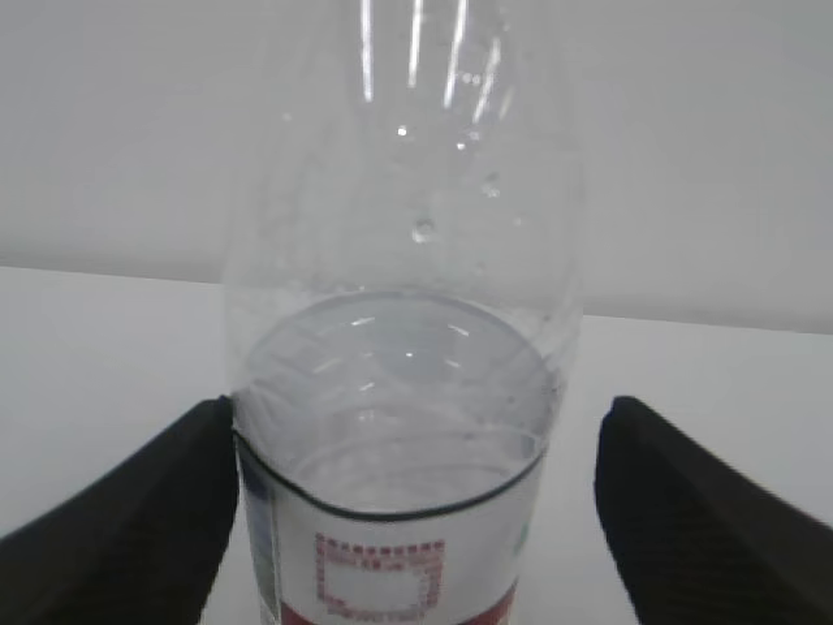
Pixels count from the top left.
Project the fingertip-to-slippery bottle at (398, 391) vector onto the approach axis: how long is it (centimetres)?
16.1 centimeters

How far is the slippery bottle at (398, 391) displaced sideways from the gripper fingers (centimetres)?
left: 0.4 centimeters

